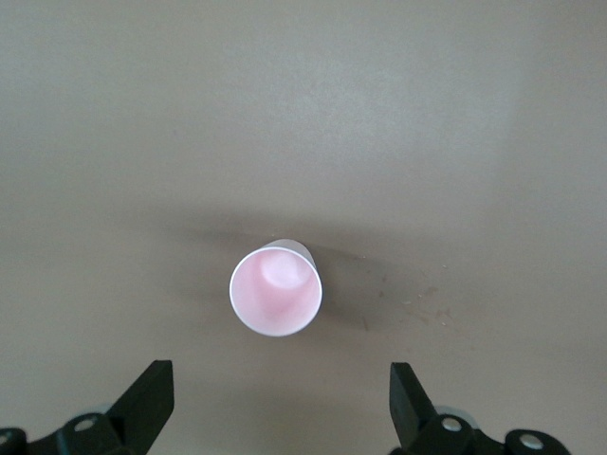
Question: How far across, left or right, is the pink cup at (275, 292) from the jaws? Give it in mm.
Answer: 22 mm to the left

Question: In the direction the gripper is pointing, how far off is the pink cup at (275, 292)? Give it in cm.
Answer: 21.3 cm

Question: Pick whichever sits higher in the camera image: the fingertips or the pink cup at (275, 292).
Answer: the pink cup at (275, 292)

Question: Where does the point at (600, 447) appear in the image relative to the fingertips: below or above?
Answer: below

